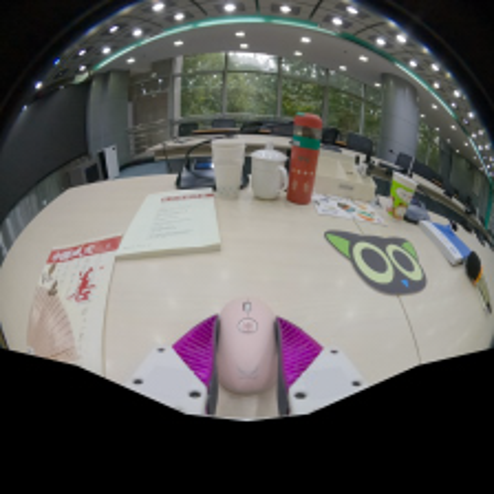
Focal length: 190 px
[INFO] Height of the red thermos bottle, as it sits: 21.1 centimetres
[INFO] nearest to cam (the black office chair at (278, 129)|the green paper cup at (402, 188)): the green paper cup
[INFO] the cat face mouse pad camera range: 28.1 centimetres
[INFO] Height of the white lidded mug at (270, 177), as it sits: 11.4 centimetres
